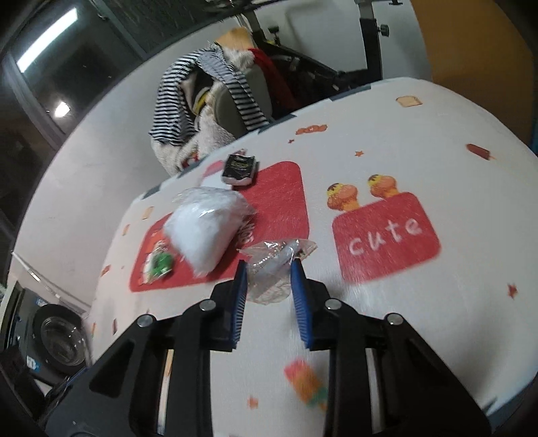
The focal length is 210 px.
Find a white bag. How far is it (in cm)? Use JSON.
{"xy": [205, 229], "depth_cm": 22.6}
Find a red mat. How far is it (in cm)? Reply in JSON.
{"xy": [285, 198], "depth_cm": 26.0}
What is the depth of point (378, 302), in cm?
13.4
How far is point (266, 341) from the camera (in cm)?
16.0
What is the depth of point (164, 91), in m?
0.710
